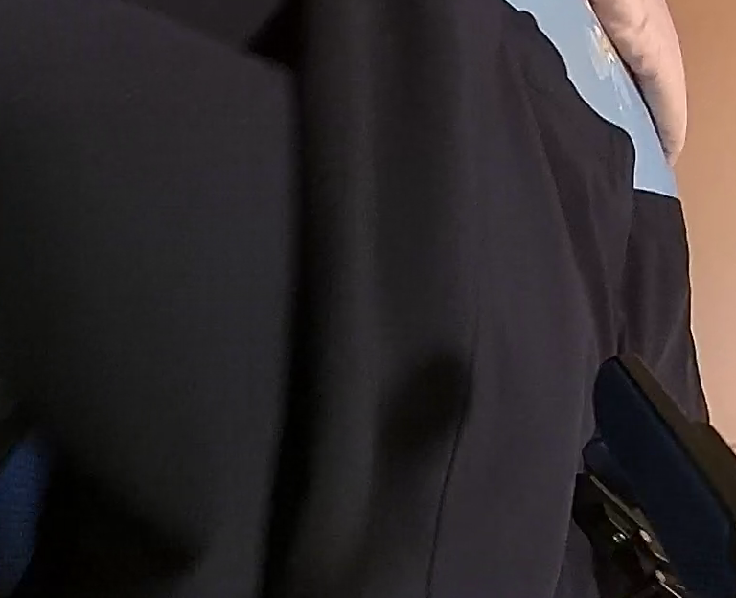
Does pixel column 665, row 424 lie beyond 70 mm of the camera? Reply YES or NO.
YES.
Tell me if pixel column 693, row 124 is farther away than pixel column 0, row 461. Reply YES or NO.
YES.
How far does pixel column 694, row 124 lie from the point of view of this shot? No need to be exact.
1246 mm.
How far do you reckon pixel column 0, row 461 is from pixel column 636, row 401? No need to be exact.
101 mm.
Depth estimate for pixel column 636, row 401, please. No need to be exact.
95 mm.
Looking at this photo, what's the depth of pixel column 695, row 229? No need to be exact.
1215 mm.
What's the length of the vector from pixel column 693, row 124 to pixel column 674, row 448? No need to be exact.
1448 mm.
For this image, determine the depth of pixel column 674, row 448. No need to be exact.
82 mm.
